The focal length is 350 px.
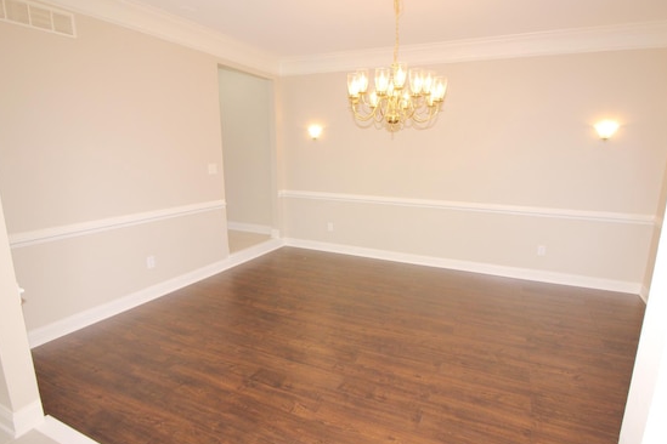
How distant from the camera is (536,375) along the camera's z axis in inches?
94.6

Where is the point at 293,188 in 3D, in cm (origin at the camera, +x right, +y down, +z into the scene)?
(-62, -52, 566)

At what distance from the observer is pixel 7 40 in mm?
2658

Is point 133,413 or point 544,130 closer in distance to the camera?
point 133,413

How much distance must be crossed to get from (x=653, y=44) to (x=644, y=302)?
264 centimetres

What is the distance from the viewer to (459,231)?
14.8 ft

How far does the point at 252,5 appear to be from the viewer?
3.26 metres

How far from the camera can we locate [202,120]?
13.8ft

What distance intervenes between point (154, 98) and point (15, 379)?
106 inches

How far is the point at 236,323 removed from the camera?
10.6ft

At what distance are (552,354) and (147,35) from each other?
4587 millimetres

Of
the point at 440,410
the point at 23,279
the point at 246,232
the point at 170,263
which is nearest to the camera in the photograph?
the point at 440,410

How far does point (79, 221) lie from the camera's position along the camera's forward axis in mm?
3139

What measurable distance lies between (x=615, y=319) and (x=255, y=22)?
4.61 metres

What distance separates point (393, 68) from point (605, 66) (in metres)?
2.75

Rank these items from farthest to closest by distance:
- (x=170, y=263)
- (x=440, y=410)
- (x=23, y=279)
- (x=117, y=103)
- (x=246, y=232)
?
(x=246, y=232)
(x=170, y=263)
(x=117, y=103)
(x=23, y=279)
(x=440, y=410)

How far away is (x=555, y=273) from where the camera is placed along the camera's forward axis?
4.08 metres

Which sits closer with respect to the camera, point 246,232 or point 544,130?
point 544,130

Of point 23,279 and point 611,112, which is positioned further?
point 611,112

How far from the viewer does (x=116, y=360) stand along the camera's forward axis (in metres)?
2.69

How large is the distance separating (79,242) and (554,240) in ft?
16.1

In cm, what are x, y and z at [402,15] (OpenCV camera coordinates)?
(66, -194, 334)

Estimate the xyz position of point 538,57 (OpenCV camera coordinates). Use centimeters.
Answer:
(229, -182, 384)
